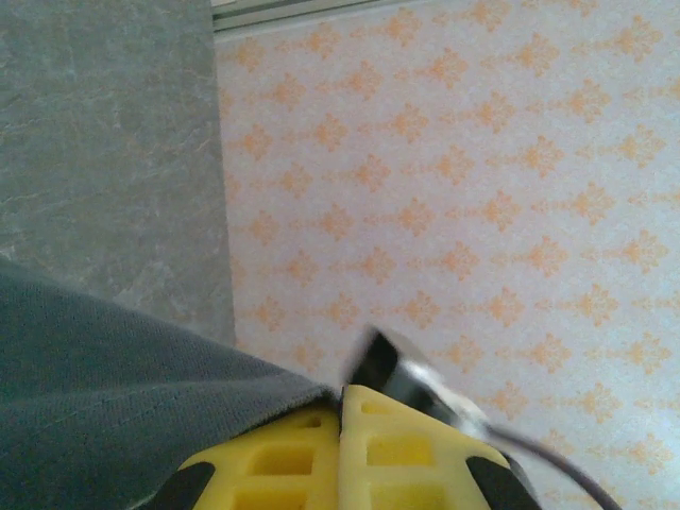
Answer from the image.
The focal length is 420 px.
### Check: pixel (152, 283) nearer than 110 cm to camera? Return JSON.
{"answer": true}

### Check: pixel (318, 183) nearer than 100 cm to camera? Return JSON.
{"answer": true}

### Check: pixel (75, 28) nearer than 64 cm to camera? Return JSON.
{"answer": true}

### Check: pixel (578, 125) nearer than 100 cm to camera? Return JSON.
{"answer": true}

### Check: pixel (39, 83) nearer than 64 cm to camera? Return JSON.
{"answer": true}

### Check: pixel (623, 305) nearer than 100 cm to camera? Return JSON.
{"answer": true}

